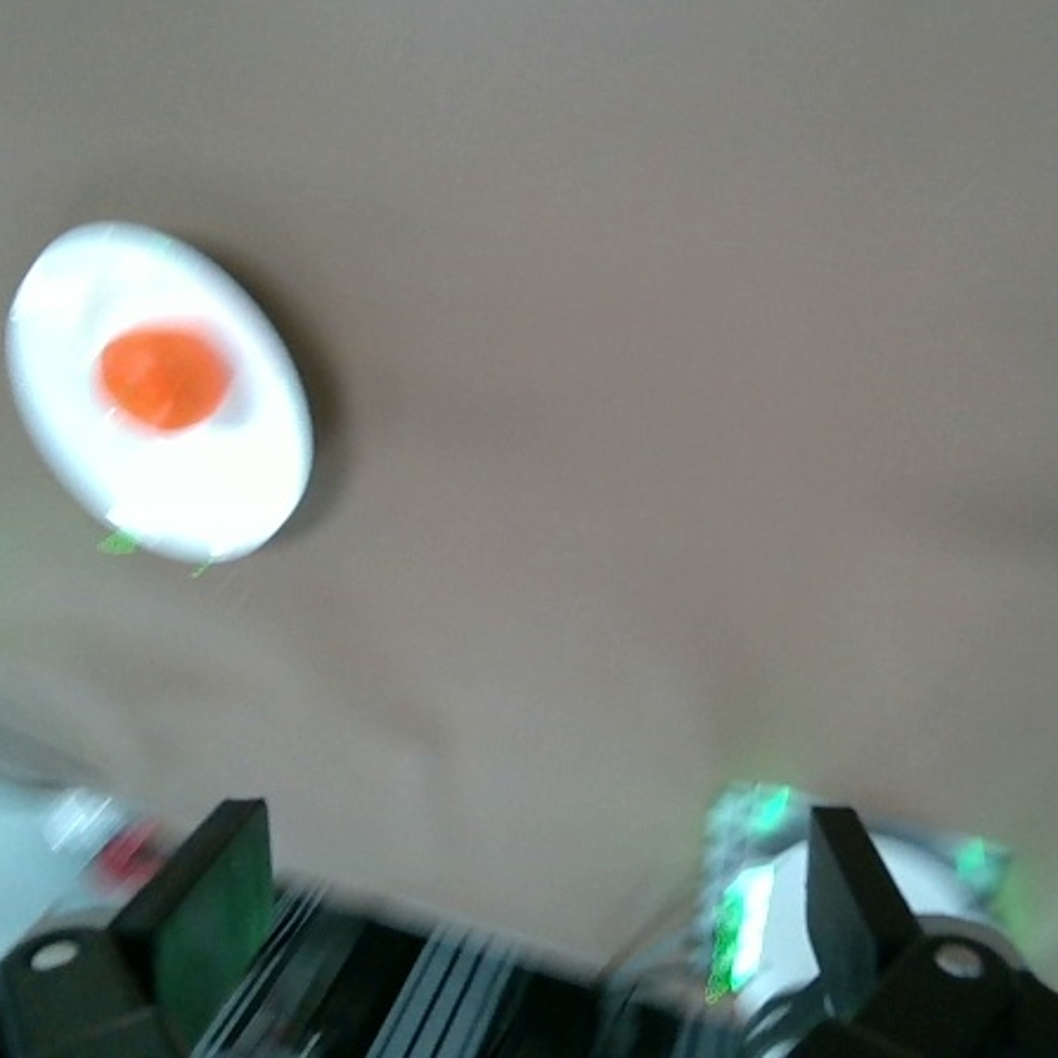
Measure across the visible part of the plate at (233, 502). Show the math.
Physical size ~ 23.0 cm
Edges: (30, 265), (285, 519)
Size in pixels = sqrt((285 - 30)**2 + (519 - 265)**2) = 360 px
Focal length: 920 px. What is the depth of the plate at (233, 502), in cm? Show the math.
Depth = focal length * physical size / size in pixels = 920 * 23.0 / 360 = 58.8 cm
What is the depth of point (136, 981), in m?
0.108
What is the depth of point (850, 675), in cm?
57.2
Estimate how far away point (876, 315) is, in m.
0.462
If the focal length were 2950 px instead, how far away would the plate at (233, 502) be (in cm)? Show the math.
Depth = focal length * physical size / size in pixels = 2950 * 23.0 / 360 = 188.5 cm
